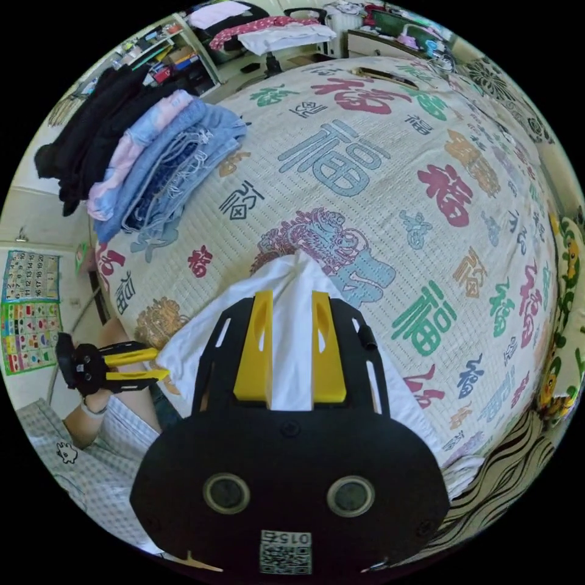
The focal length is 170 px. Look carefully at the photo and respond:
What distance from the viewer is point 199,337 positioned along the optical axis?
24.1 centimetres

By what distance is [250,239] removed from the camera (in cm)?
22.3

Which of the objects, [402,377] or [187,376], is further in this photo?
[187,376]

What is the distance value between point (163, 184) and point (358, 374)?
1.053 ft

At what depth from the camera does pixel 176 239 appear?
0.807 feet

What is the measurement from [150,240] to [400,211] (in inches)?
17.16

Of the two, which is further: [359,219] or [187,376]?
[187,376]

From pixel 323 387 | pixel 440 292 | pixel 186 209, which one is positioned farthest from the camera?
pixel 186 209

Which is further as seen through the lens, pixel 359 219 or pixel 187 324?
pixel 187 324

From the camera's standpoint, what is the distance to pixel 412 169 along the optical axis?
18.6cm

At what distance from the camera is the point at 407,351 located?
0.194 m

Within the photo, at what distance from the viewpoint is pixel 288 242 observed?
0.709ft

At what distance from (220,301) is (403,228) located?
0.905ft

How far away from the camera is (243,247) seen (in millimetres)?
225

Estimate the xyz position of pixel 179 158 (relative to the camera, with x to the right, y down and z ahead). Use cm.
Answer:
(-16.4, -20.0, 17.0)

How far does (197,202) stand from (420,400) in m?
0.483

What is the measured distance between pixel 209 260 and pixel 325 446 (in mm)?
255

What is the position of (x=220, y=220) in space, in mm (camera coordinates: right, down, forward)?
(-106, -111, 231)

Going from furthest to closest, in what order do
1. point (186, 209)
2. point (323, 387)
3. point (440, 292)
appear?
point (186, 209), point (440, 292), point (323, 387)

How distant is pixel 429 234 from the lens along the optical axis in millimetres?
187

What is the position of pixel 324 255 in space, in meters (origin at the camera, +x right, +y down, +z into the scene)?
(0.043, -0.049, 0.210)

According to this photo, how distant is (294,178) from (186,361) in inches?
13.09

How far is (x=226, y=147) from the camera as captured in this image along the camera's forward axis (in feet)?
0.686
